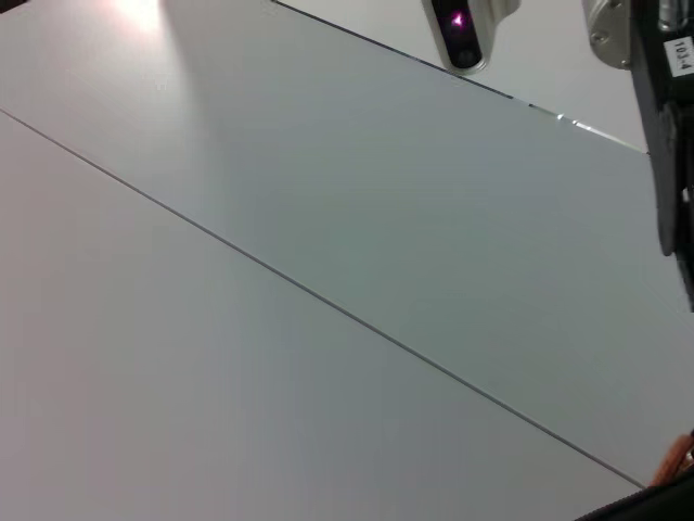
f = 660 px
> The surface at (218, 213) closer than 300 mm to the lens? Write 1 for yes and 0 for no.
0
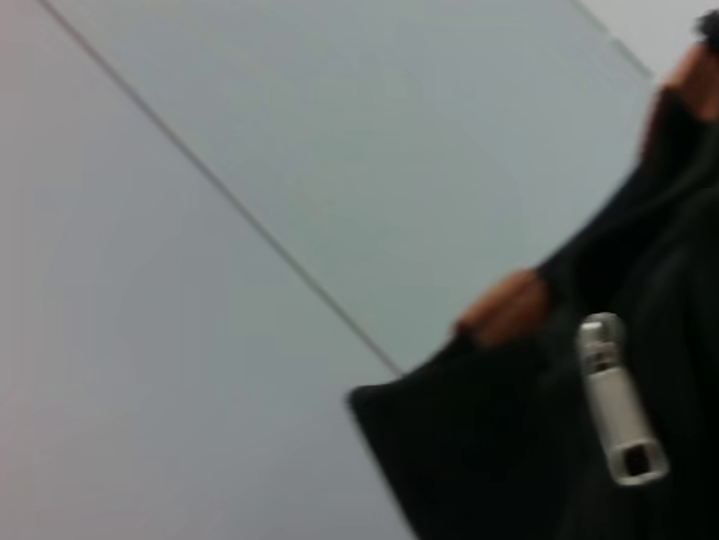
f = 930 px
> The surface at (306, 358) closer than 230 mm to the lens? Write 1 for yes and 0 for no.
0
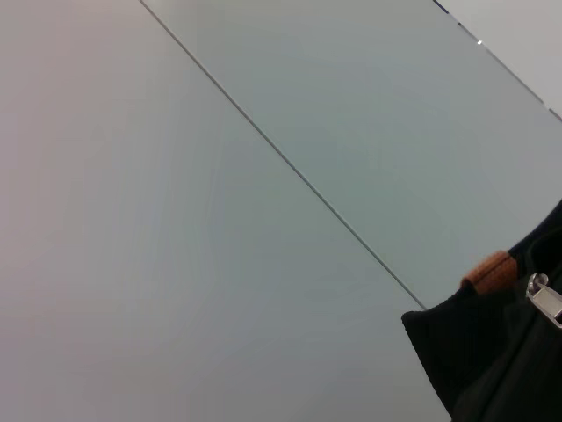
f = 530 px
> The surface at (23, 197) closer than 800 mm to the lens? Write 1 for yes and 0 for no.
1
